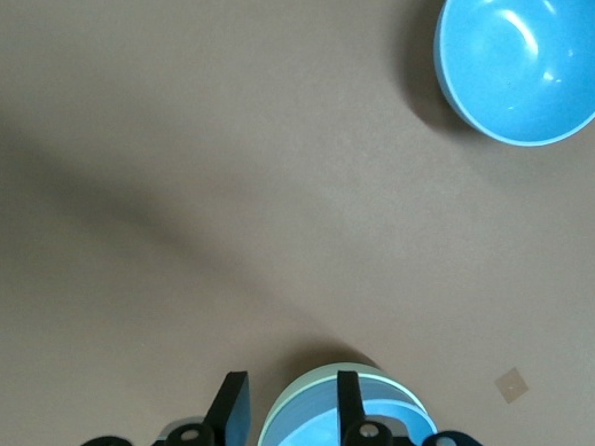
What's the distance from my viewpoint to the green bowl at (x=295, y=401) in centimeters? It's about 30.9 centimeters away.
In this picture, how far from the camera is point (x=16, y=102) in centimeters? That's 31.5 centimeters.
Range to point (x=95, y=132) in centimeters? Point (x=95, y=132) sits about 32.3 centimeters away.
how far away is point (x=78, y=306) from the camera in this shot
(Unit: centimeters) Estimated at 34.5 centimeters.
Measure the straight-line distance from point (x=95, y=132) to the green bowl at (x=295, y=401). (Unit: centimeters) My estimate is 23.7 centimeters.
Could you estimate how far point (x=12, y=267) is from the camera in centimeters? Its depth is about 33.5 centimeters.
